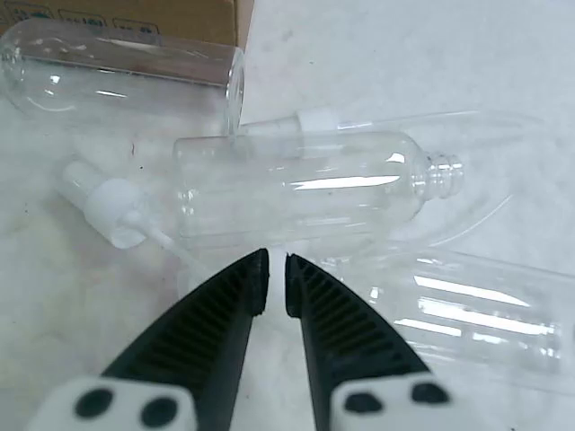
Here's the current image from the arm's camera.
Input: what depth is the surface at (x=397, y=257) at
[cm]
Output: 19.0 cm
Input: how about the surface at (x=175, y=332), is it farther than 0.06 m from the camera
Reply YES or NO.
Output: YES
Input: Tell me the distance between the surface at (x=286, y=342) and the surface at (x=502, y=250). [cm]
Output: 11.2 cm
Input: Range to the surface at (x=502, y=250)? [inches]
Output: 7.6 in
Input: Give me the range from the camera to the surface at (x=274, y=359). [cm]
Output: 16.3 cm
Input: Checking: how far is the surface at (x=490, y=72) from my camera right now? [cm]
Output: 24.8 cm
